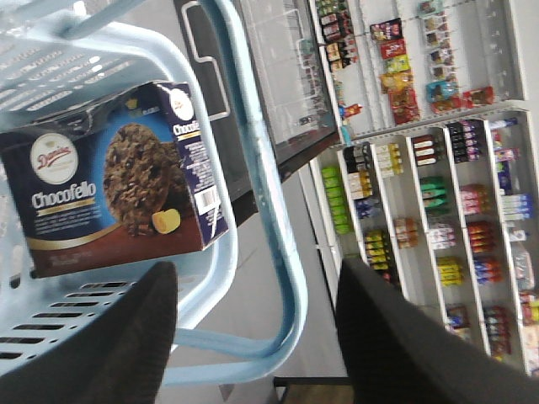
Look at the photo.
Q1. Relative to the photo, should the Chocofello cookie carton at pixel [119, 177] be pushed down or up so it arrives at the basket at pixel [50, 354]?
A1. down

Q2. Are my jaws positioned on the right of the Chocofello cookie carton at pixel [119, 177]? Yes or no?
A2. yes

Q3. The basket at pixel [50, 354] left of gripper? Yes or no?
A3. yes

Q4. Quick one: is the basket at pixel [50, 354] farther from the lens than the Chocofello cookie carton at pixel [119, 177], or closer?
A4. closer

